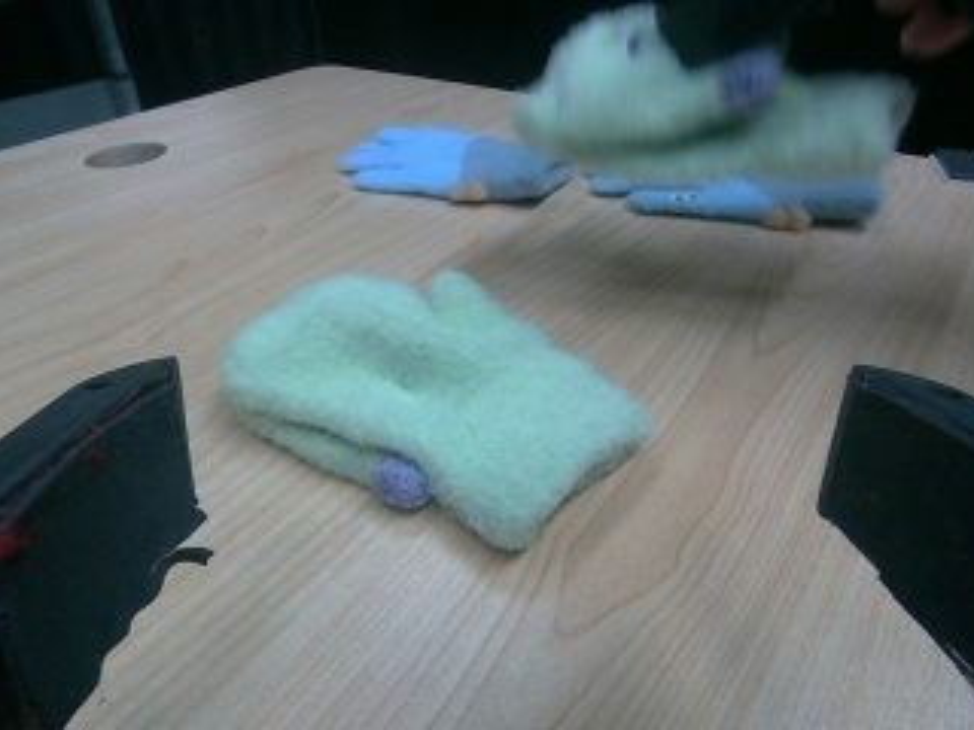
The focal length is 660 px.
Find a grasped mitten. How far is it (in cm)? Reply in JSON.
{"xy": [695, 104], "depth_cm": 19.5}
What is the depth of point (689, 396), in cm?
20.4
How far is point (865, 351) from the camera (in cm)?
22.1
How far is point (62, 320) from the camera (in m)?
0.254
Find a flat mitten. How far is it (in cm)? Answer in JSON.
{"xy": [439, 399], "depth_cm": 18.0}
